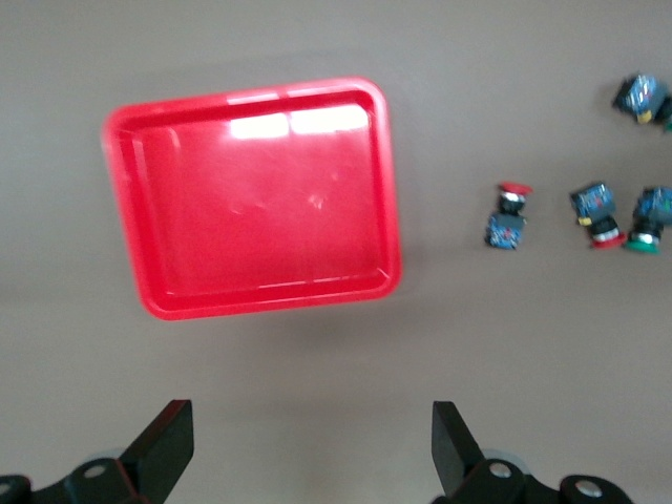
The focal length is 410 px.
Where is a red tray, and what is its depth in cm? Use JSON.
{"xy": [255, 194], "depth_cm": 51.4}
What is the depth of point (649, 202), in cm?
49.7
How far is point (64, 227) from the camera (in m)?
0.524
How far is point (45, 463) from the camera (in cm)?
60.2
